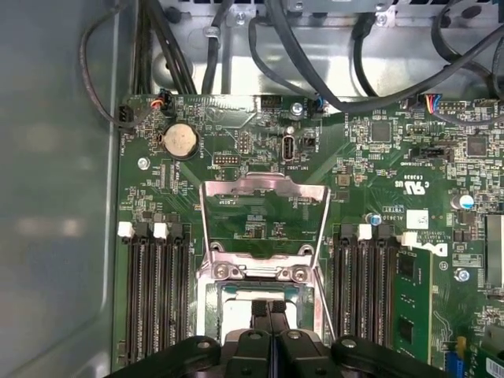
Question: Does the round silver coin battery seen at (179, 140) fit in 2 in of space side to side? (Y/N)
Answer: Y

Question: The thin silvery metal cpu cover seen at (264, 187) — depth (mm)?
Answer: Roughly 190 mm

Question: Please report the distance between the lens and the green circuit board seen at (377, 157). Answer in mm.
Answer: Roughly 191 mm

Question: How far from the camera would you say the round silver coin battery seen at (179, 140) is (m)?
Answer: Roughly 0.189 m

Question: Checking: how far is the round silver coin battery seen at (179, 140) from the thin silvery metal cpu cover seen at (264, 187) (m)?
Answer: Roughly 0.059 m

